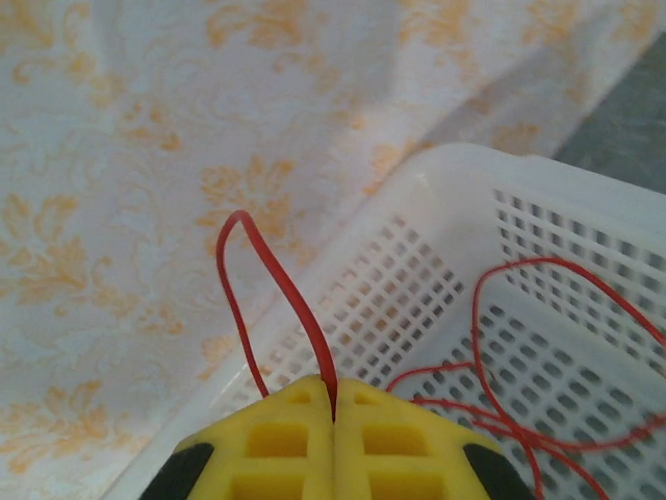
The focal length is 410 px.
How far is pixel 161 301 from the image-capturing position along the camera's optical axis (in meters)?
0.199

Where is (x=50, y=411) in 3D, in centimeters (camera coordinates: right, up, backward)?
(-13.8, -8.0, -19.4)

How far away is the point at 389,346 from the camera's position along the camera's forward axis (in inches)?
10.52

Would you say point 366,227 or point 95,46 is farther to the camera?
point 366,227

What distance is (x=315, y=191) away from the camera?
0.713ft

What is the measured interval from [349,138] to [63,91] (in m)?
0.125

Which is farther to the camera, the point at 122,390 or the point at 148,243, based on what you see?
the point at 122,390

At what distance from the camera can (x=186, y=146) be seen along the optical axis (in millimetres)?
173

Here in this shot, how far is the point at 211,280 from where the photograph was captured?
209 mm

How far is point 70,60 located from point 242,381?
0.172 metres

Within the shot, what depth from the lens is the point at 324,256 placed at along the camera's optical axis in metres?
0.231

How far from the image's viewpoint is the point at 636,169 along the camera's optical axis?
0.266 m

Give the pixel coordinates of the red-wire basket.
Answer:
[437,199]

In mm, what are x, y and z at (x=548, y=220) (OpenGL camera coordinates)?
(98, 12, -187)

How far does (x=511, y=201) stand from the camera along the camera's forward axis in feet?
0.658

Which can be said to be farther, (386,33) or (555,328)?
(555,328)

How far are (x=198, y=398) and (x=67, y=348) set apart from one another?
2.97 inches

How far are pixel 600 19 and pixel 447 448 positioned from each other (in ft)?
1.063

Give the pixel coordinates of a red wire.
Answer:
(273, 273)
